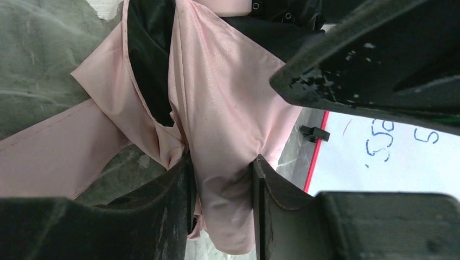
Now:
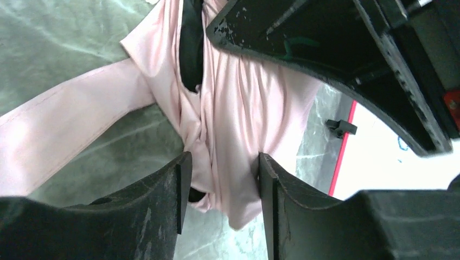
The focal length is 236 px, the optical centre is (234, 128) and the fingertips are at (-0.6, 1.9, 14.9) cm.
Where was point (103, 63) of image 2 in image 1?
[37, 105]
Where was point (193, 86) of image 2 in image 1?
[168, 117]
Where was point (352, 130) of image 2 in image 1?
[325, 137]
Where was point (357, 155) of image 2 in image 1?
[329, 161]
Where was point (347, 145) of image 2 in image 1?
[320, 150]
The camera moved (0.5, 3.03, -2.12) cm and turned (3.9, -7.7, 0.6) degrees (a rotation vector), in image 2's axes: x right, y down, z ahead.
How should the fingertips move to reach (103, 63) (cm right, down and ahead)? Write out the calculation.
Match in image 1: (37, 105)
Lens distortion: small
Corrected for the turn = (37, 105) rotated by (-3.9, 7.7, -0.6) degrees = (86, 124)
Disparity in y = 124 − 63 = 61 px
Pixels from centre = 124 − 128 = -4 px
Depth = (focal length × move down − pixels from centre × move ahead) ÷ disparity = (236 × 3.03 − (-4) × (-2.12)) ÷ 61 = (715.08 − 8.48) ÷ 61 = 706.6 ÷ 61 = 11.6 cm
Right of the camera = (x − centre x) × depth ÷ focal length = (103 − 234) × 11.6 ÷ 236 = -6.4 cm
Down from the camera = (y − centre y) × depth ÷ focal length = (63 − 128) × 11.6 ÷ 236 = -3.2 cm
Offset = (right, down, depth) − fingertips = (-6.4, -3.2, 11.6) − (-0.6, 1.9, 14.9) = (-5.8, -5.1, -3.3) cm
Between the fingers? no
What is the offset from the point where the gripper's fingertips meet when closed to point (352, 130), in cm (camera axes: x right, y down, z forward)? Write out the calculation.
Match in image 1: (325, 137)
Lens distortion: small
Corrected for the turn = (325, 137) rotated by (-3.9, 7.7, -0.6) degrees = (364, 153)
Disparity in y = 153 − 130 = 23 px
Pixels from centre = 153 − 128 = 25 px
Depth = (focal length × move down − pixels from centre × move ahead) ÷ disparity = (236 × 3.03 − 25 × (-2.12)) ÷ 23 = (715.08 − (-53)) ÷ 23 = 768.08 ÷ 23 = 33.4 cm
Right of the camera ≈ 16.9 cm
Down from the camera ≈ 0.3 cm
Offset = (right, down, depth) − fingertips = (16.9, 0.3, 33.4) − (-0.6, 1.9, 14.9) = (17.5, -1.6, 18.5) cm
Between the fingers? no
